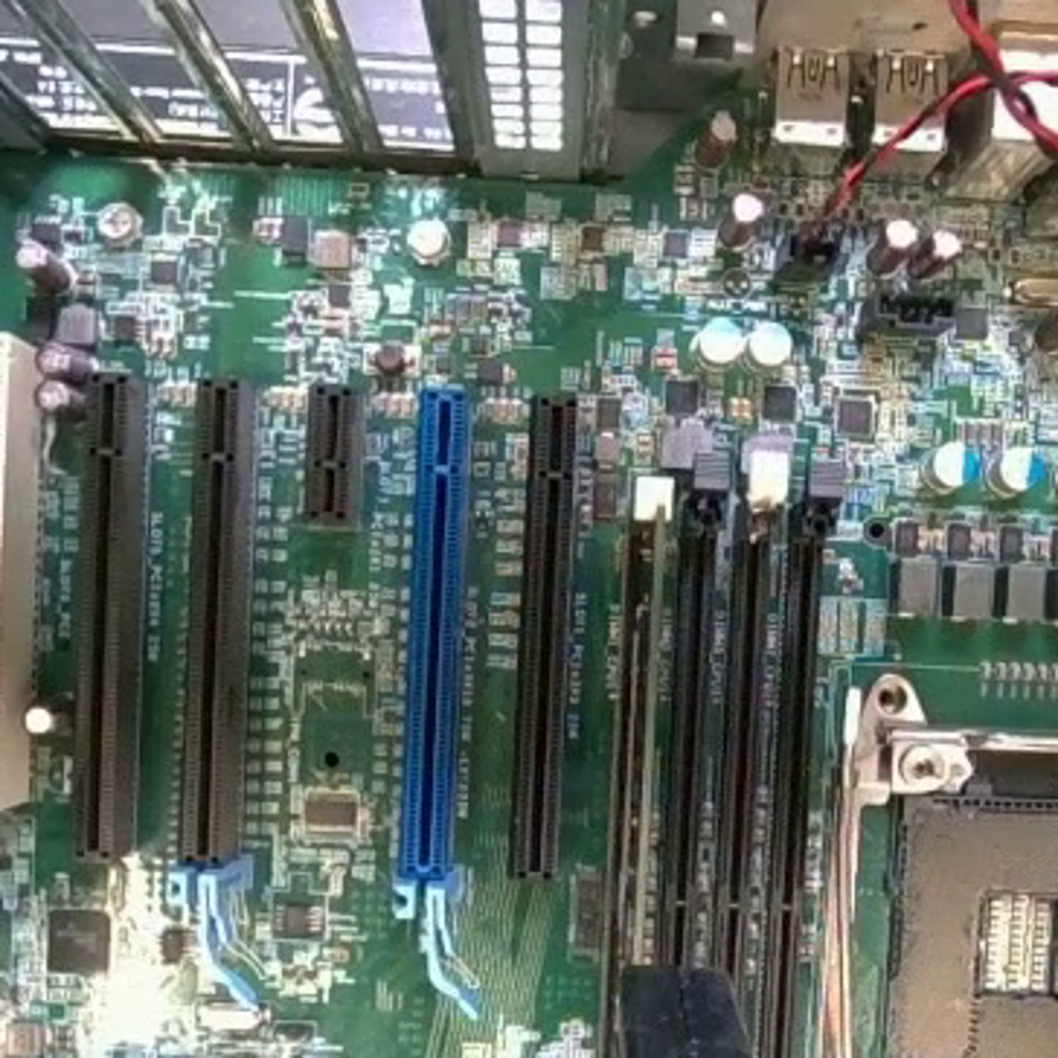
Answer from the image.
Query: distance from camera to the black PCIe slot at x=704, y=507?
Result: 0.205m
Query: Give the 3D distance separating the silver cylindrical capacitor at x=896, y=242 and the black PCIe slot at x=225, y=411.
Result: 0.125m
